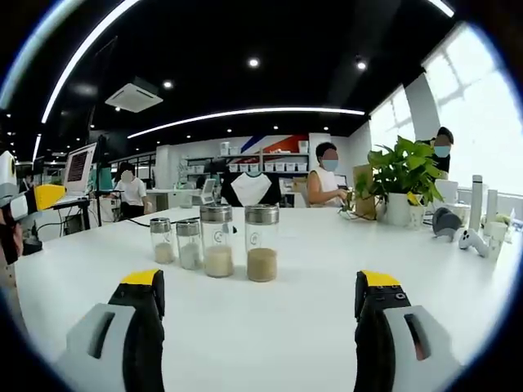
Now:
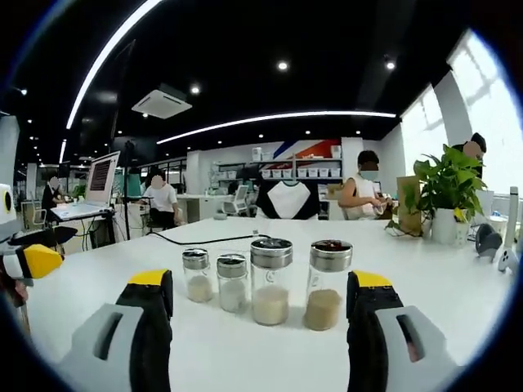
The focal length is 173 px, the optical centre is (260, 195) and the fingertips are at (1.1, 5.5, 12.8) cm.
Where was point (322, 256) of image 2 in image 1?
[252, 211]
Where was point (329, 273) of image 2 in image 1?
[260, 226]
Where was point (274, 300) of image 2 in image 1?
[219, 252]
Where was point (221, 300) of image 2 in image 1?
[180, 259]
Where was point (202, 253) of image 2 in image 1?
[165, 219]
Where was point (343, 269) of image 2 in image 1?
[271, 223]
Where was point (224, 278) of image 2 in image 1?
[181, 237]
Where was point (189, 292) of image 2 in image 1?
[156, 256]
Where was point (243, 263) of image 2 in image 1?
[196, 224]
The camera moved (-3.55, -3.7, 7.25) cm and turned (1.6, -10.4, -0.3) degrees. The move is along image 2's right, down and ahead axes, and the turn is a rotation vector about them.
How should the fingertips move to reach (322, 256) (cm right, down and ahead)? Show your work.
In image 1: (252, 211)
Lens distortion: too large to triangulate
Estimated depth ≈ 17.7 cm
Right of the camera ≈ 7.0 cm
Down from the camera ≈ 6.8 cm
Offset = (right, down, depth) − fingertips = (7.0, 6.8, 17.7) − (1.1, 5.5, 12.8) = (5.9, 1.3, 4.9) cm
Between the fingers? no
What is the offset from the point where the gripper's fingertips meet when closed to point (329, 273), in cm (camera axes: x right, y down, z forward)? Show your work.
In image 1: (260, 226)
Lens distortion: too large to triangulate
Estimated depth ≈ 17.1 cm
Right of the camera ≈ 7.9 cm
Down from the camera ≈ 8.9 cm
Offset = (right, down, depth) − fingertips = (7.9, 8.9, 17.1) − (1.1, 5.5, 12.8) = (6.8, 3.4, 4.3) cm
Between the fingers? no
